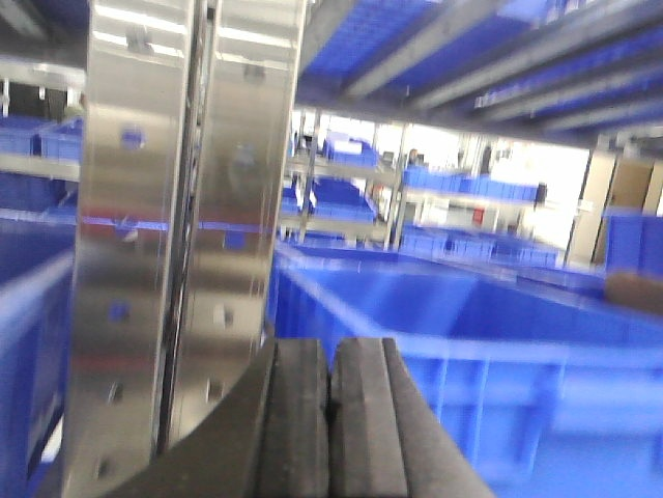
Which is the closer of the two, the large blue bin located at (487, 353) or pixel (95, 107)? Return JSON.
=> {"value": "pixel (95, 107)"}
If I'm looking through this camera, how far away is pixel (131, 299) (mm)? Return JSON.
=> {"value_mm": 287}
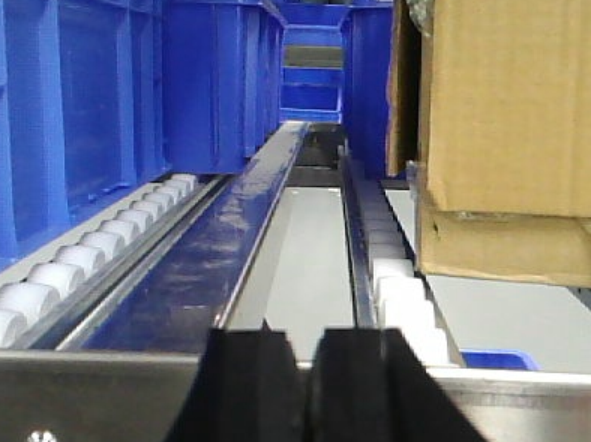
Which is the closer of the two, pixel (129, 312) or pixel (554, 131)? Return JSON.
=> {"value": "pixel (129, 312)"}
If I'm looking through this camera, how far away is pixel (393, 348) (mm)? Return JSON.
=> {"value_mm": 104}
